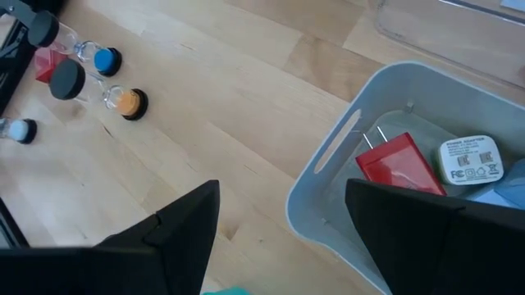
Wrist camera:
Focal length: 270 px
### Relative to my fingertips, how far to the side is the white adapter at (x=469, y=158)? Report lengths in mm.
131 mm right.

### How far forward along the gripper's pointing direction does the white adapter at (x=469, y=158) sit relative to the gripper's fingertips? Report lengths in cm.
7.0 cm.

